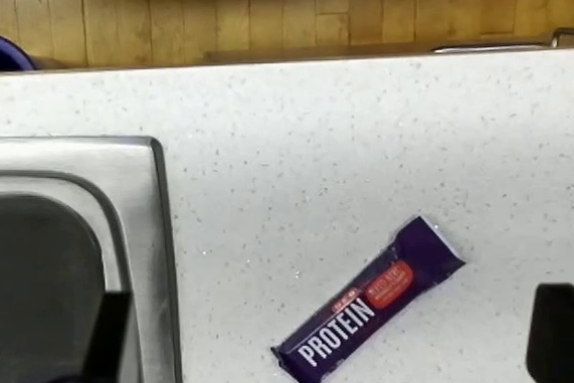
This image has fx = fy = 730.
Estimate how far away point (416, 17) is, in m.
1.290
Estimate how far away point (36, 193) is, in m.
0.493
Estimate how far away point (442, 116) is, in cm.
47.9
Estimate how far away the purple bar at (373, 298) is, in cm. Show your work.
Real span ≈ 13.9 cm
Edge pixels: (290, 373), (441, 238)
Span in pixels = √((441 − 290)² + (373 − 238)²) = 203 px
Distance from the camera = focal length × real span / span in pixels = 730 × 13.9 / 203 = 50.0 cm
